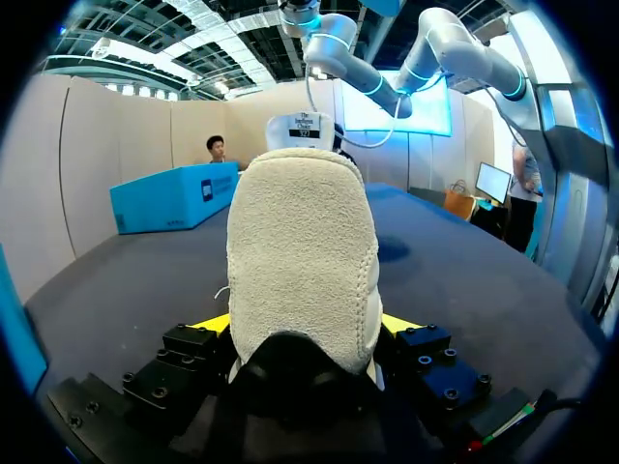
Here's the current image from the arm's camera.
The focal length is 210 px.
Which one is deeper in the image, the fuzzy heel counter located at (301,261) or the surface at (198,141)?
The surface at (198,141) is more distant.
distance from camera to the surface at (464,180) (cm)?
180.3cm or so.
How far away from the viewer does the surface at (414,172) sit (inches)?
About 72.9in.
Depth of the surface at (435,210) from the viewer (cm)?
I'd say 47.4cm.
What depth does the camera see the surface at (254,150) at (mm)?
The surface at (254,150) sits about 2351mm away.
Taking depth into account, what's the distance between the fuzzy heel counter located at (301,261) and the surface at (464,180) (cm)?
261.0cm or so.
